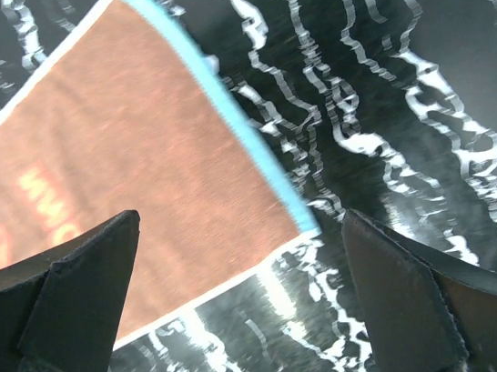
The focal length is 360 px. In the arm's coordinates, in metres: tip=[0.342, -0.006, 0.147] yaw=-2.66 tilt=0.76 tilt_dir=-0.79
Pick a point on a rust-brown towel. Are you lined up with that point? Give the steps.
Rust-brown towel: pixel (124, 123)
Going straight down, the gripper lands at: (289, 172)
Offset right in the picture ≈ -0.144 m
Offset up in the picture ≈ 0.039 m
Picture right, in the arm's axes = (cos(yaw), sin(yaw)) = (cos(-2.66), sin(-2.66)) = (-0.886, -0.463)
Picture up, in the arm's axes = (-sin(yaw), cos(yaw)) = (0.463, -0.886)
Move = offset right × picture right + offset up × picture up = -0.144 × (-0.886, -0.463) + 0.039 × (0.463, -0.886) = (0.146, 0.032) m
Target = tip + move = (0.342, -0.006) + (0.146, 0.032) = (0.488, 0.026) m
Length of the move = √(0.146² + 0.032²) = 0.149 m
Lined up (within 0.02 m)? 0.149 ≥ 0.02, so no
